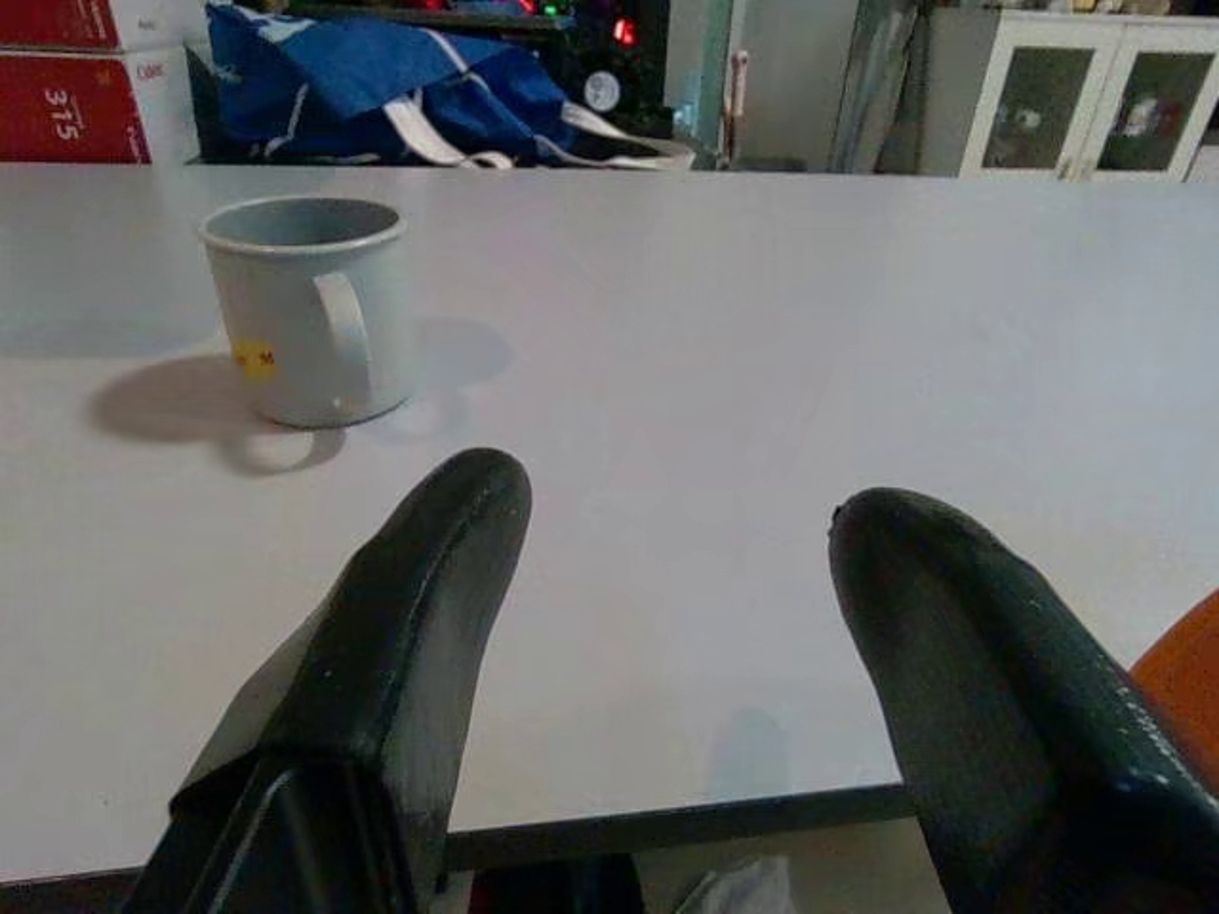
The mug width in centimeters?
My estimate is 7.0 cm.
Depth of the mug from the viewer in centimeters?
Its depth is about 28.5 cm.
